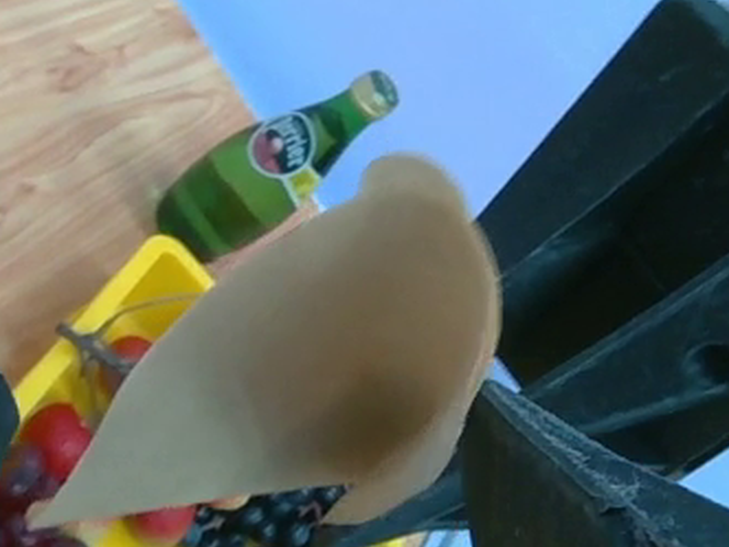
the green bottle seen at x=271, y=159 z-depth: 59cm
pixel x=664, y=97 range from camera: 19cm
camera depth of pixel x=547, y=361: 23cm
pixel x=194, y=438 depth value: 16cm
